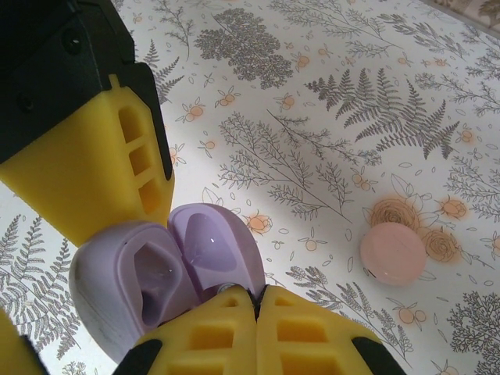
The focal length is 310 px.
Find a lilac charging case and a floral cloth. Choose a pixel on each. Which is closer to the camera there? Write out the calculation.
Lilac charging case: pixel (139, 273), depth ≈ 8.0 cm
Floral cloth: pixel (326, 120), depth ≈ 30.6 cm
Compare the depths: 8.0 < 30.6
Answer: lilac charging case
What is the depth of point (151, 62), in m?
0.336
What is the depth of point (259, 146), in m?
0.294
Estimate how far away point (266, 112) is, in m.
0.310
